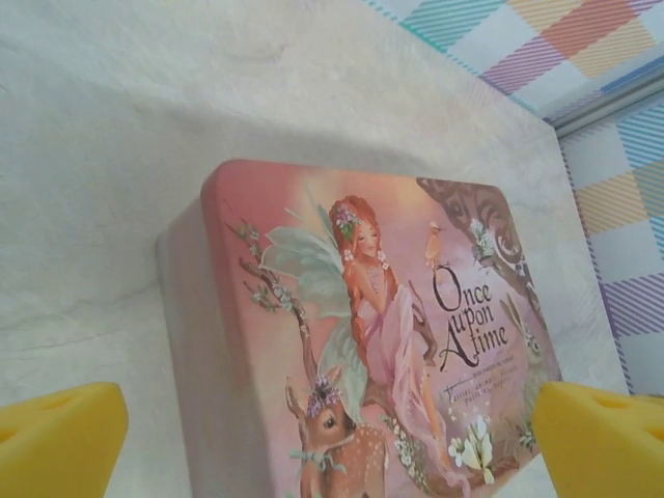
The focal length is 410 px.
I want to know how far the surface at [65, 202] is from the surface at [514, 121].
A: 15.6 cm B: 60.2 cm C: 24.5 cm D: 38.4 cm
B
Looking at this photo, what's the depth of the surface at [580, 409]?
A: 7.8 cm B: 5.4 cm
A
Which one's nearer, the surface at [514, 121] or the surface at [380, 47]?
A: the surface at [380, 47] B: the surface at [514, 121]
A
